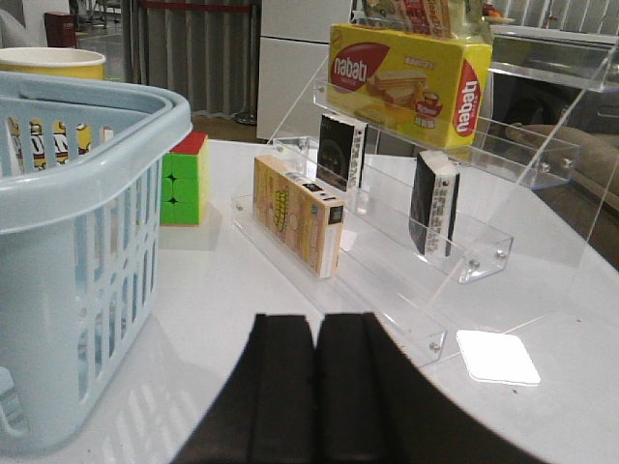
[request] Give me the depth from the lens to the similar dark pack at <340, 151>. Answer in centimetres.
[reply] ~49.9 centimetres
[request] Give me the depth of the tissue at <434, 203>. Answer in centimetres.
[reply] ~37.4 centimetres
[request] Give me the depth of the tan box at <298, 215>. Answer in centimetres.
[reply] ~49.1 centimetres
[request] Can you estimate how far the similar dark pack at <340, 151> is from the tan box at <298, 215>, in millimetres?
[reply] ~81 millimetres
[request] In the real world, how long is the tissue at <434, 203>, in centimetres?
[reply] ~8.3 centimetres
